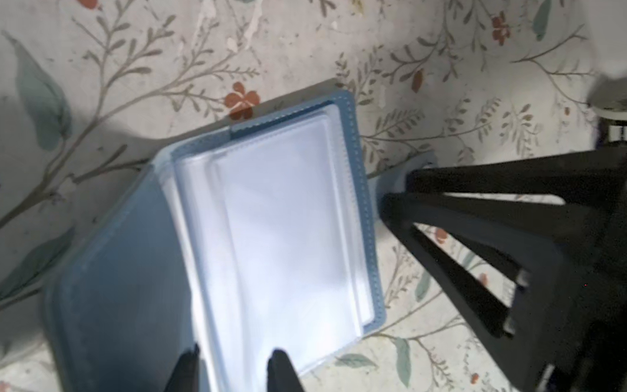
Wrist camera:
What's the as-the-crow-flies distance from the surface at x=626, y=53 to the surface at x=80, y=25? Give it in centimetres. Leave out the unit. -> 13.7
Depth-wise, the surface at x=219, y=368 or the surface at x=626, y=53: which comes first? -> surface at x=626, y=53
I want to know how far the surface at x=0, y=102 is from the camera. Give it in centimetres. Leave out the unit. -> 9.1
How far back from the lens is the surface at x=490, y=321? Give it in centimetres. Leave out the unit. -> 16.5
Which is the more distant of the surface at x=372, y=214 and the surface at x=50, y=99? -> surface at x=372, y=214
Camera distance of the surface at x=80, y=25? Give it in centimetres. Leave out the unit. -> 10.0
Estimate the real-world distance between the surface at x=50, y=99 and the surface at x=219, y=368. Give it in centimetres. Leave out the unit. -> 10.5
